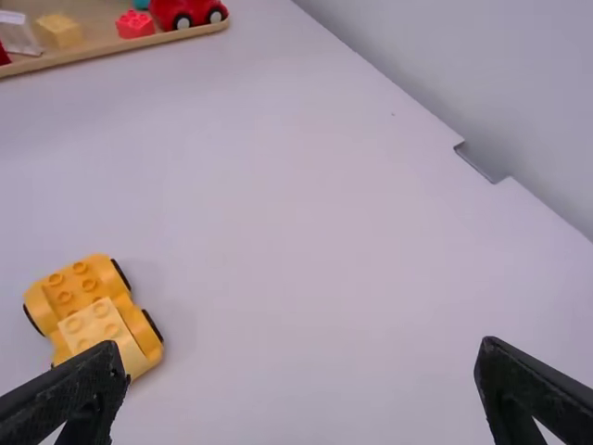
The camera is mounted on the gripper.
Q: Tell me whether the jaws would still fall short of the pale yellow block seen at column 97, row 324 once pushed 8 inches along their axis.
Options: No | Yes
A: No
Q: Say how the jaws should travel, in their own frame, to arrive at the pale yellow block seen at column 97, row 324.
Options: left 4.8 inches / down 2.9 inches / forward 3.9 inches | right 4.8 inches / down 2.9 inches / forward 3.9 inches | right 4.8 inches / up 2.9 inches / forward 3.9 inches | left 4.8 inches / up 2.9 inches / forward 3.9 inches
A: left 4.8 inches / down 2.9 inches / forward 3.9 inches
